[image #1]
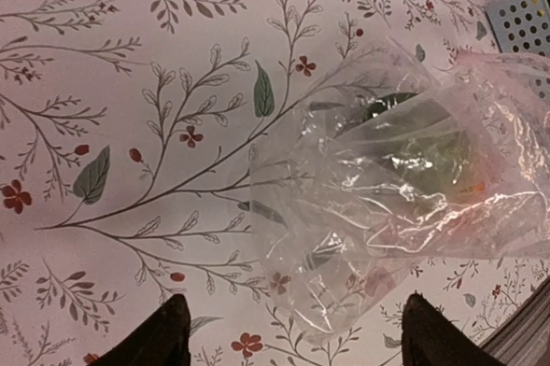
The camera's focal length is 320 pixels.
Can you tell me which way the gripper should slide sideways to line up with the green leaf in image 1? Left
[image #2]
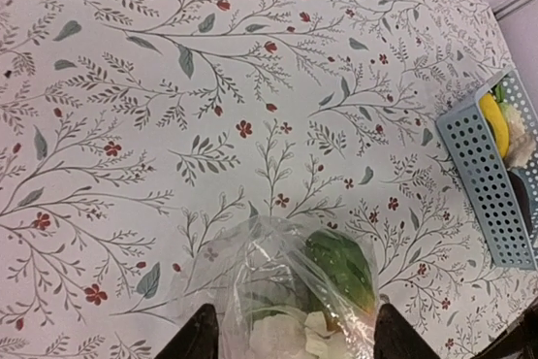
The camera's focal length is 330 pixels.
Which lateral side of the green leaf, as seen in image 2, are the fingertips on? Right
